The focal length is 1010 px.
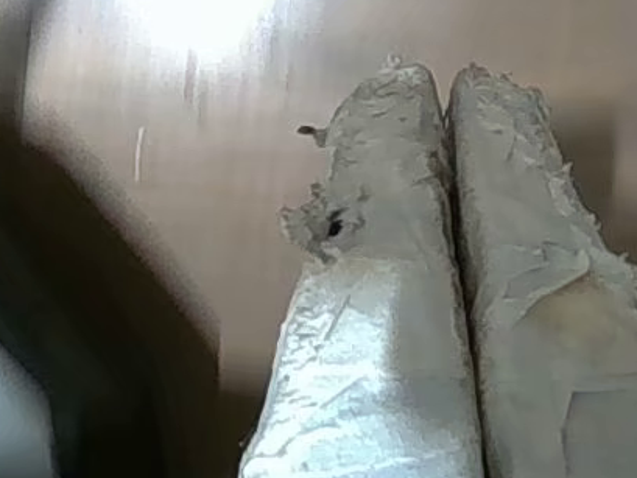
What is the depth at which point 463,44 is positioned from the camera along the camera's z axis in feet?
1.989

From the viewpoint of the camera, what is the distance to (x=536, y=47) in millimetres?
604

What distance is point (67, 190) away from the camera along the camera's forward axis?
63.0 centimetres

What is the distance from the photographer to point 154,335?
2.130 feet

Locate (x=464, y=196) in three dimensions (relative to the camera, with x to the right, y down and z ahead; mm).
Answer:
(14, -4, 98)

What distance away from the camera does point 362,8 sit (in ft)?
1.973

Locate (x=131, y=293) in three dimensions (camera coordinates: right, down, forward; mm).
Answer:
(-117, 33, 643)

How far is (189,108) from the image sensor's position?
2.025ft

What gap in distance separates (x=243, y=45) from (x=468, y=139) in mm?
522

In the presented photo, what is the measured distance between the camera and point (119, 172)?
24.67 inches

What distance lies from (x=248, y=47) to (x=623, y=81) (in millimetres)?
232

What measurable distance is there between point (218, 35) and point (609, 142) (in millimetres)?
250

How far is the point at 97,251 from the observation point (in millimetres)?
638

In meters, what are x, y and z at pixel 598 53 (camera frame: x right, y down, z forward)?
(0.172, -0.114, 0.603)

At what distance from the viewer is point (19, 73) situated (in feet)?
2.017
